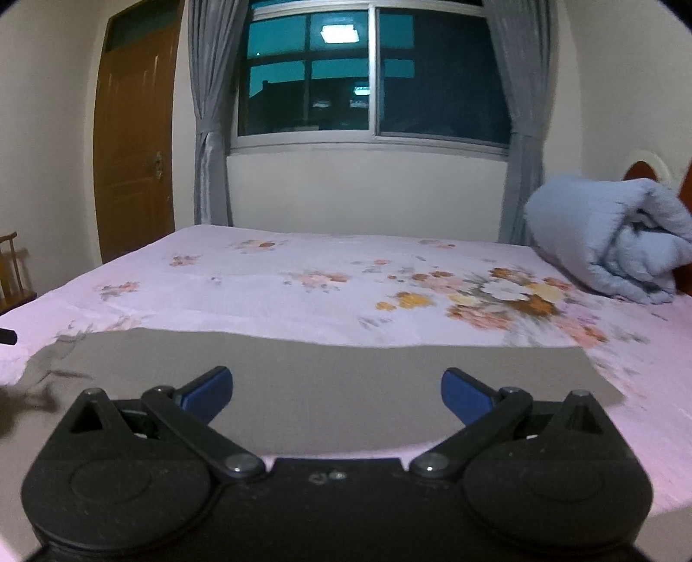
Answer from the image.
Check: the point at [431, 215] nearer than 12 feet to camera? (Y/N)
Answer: Y
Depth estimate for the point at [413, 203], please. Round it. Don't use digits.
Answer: Five feet
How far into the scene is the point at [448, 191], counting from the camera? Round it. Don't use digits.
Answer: Five feet
